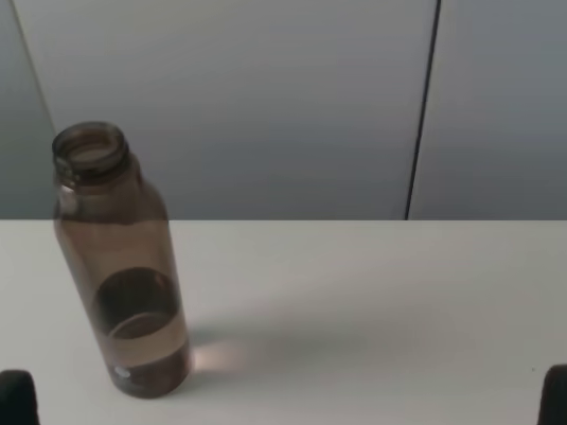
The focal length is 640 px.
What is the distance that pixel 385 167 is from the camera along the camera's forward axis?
0.749 meters

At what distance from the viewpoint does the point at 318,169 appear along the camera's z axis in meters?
0.751

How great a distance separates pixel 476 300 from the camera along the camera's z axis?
55.8 centimetres

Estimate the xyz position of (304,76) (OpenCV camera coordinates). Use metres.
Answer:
(0.022, -0.139, 0.663)

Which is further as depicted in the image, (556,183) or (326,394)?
(556,183)

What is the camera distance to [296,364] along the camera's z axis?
0.508 m

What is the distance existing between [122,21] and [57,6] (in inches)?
2.36

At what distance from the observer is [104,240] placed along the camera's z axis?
14.44 inches

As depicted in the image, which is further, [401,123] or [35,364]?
[401,123]

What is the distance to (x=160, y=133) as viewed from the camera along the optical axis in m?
0.719

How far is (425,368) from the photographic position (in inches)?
19.98

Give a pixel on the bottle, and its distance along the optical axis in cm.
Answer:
[122,268], 38.7 cm

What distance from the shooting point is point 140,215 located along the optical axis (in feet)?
1.213

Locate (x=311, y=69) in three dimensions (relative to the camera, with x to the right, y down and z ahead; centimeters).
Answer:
(2.8, -14.5, 65.7)

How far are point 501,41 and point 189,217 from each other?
1.355 feet

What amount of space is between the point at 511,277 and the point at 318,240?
0.173 m

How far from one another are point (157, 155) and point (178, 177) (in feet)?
0.129
